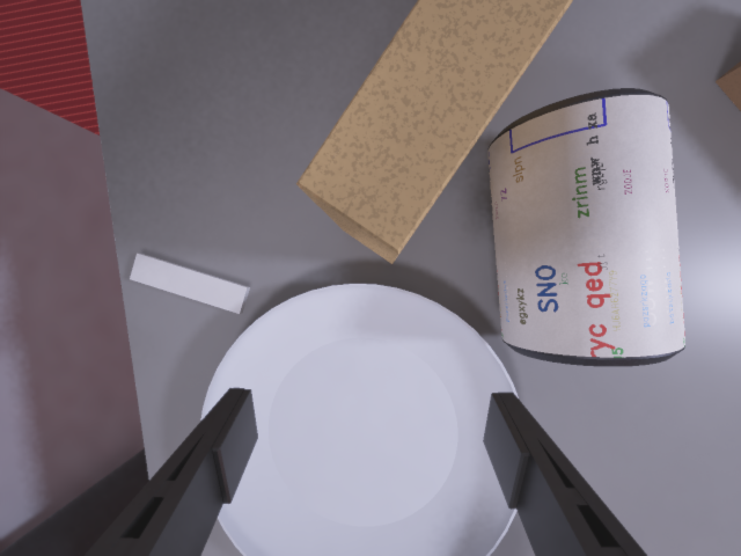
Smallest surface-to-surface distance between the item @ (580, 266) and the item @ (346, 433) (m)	0.008 m
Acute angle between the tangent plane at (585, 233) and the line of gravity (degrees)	65 degrees
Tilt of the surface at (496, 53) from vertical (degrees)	90 degrees
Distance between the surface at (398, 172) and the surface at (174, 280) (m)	0.176 m
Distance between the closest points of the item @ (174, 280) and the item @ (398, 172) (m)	0.070 m
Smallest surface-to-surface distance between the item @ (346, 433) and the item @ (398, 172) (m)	0.013 m
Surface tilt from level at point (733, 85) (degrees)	90 degrees
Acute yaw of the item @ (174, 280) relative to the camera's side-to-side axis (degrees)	17 degrees
